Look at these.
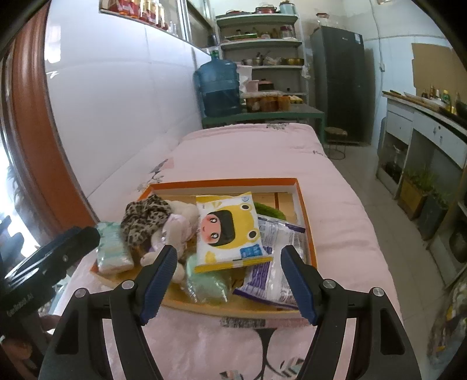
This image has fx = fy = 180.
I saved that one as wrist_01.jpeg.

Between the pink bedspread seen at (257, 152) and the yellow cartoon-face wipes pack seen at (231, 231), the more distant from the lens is the pink bedspread.
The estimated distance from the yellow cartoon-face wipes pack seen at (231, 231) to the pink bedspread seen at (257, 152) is 352 millimeters.
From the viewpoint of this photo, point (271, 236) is 201 millimeters away.
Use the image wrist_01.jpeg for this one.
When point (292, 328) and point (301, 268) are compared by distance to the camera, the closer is point (301, 268).
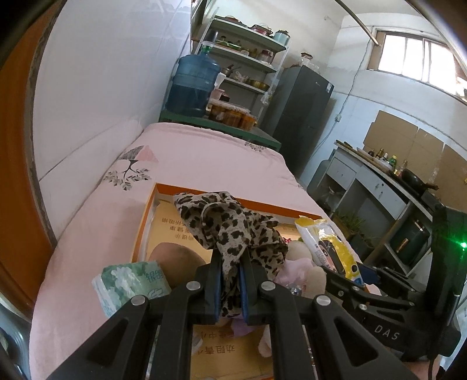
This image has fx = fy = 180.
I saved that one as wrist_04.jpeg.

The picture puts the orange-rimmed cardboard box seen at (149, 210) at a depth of 193 millimeters.
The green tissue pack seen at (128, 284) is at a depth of 83 millimeters.
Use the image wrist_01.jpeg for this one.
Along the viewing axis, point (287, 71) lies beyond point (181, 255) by 1609 millimeters.
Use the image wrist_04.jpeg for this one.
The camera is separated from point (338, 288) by 118 millimeters.
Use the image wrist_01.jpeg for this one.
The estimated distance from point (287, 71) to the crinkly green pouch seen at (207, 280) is 2482 millimeters.
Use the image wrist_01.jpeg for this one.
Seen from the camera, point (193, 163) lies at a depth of 497 millimeters.
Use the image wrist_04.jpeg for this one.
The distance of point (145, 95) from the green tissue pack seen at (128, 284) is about 568 millimeters.
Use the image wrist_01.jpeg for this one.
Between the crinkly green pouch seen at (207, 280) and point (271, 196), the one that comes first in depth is the crinkly green pouch seen at (207, 280).
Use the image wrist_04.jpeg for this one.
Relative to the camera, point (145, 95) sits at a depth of 440 millimeters.
